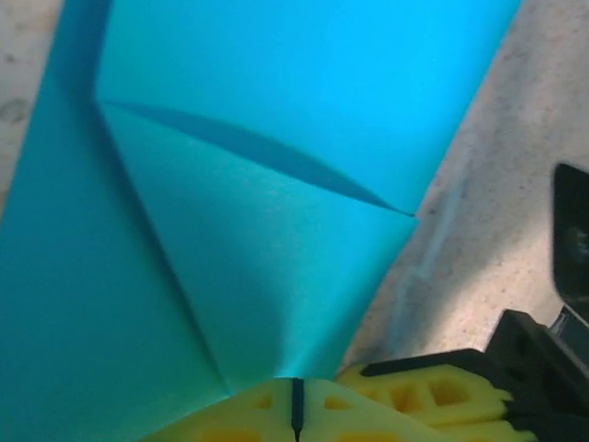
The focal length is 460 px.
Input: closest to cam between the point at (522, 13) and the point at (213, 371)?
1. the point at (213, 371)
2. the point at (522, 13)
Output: 1
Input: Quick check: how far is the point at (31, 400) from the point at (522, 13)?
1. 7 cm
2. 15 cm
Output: 2
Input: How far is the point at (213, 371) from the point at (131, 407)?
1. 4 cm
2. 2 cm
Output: 2
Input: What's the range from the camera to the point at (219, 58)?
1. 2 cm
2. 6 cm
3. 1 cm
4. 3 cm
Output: 2
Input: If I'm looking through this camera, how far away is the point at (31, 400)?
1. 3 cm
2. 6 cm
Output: 2
